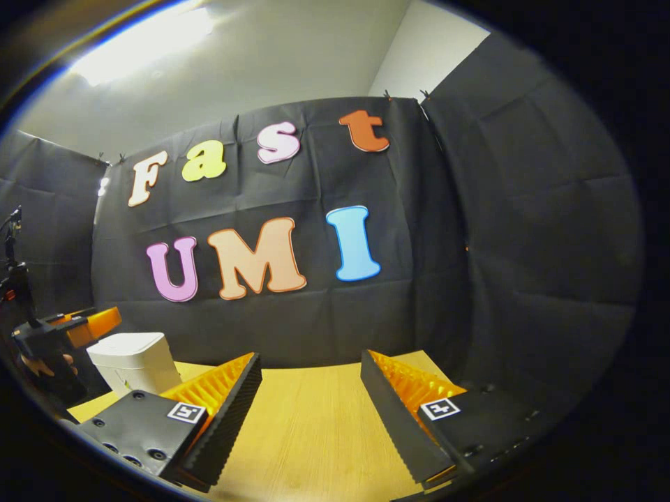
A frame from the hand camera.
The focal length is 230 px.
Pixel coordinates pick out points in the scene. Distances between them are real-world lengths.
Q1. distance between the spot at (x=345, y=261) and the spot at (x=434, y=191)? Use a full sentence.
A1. Measured in 3D, the distance from the spot at (x=345, y=261) to the spot at (x=434, y=191) is 49.9 cm.

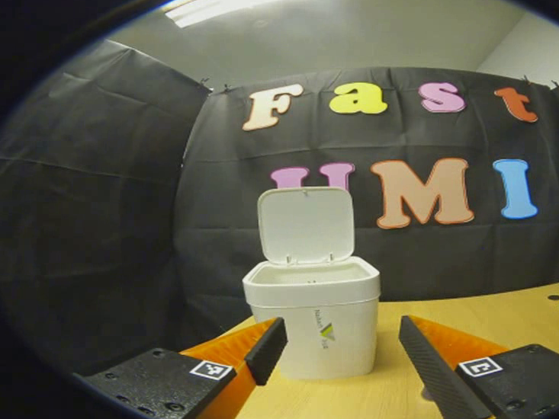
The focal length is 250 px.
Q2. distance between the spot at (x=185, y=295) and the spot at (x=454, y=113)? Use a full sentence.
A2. Measured in 3D, the distance from the spot at (x=185, y=295) to the spot at (x=454, y=113) is 142.3 cm.

